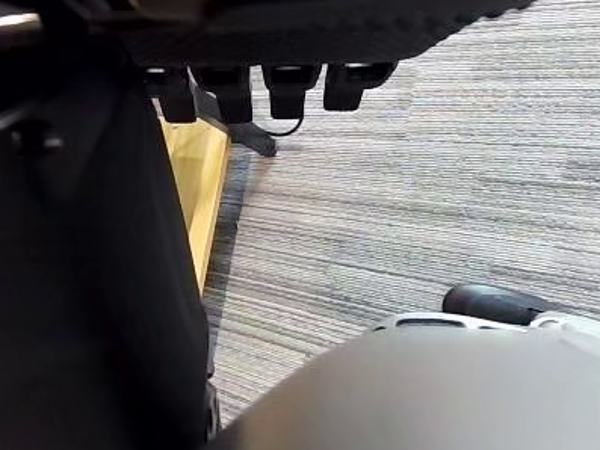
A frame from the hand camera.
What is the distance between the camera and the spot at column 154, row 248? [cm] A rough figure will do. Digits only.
6

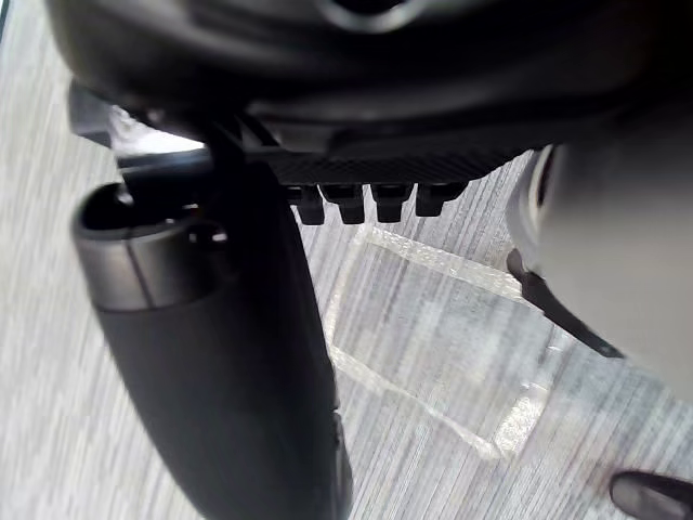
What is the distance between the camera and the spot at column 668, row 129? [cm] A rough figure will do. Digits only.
7

